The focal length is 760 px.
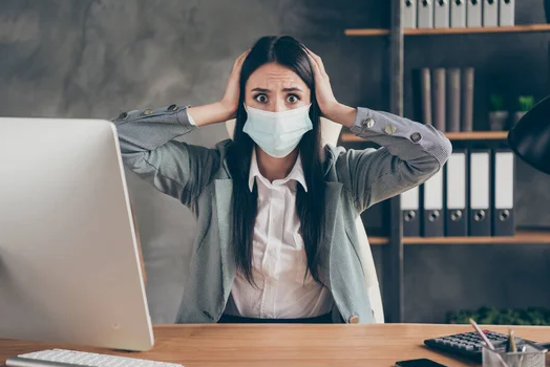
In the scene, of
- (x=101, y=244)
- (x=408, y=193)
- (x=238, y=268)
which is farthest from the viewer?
(x=408, y=193)

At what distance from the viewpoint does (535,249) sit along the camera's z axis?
130 inches

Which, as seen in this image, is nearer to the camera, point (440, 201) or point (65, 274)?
point (65, 274)

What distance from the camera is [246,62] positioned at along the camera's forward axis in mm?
2088

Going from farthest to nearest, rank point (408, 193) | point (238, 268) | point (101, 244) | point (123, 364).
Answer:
point (408, 193) → point (238, 268) → point (123, 364) → point (101, 244)

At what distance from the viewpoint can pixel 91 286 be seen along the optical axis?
1090mm

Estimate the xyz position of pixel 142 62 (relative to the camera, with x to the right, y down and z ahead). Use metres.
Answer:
(-0.58, -0.53, 3.32)

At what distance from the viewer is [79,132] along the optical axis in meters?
0.97

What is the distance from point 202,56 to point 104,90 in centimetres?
45

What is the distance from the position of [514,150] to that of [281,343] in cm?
55

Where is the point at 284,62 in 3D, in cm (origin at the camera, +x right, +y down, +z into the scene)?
(3, -32, 202)

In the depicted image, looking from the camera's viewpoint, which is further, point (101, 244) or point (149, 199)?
point (149, 199)

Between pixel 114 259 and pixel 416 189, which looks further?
pixel 416 189

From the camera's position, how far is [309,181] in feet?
6.67

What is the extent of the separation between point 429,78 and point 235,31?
88 centimetres

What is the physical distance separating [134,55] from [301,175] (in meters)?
1.55

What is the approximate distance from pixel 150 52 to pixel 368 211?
45.9 inches

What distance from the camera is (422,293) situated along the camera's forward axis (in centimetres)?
333

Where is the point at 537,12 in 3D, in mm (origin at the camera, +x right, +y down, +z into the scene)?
(1094, -714, 3181)

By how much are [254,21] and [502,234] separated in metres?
1.35

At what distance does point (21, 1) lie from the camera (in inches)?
131

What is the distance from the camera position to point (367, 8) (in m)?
3.22

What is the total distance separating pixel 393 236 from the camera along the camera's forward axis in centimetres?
299
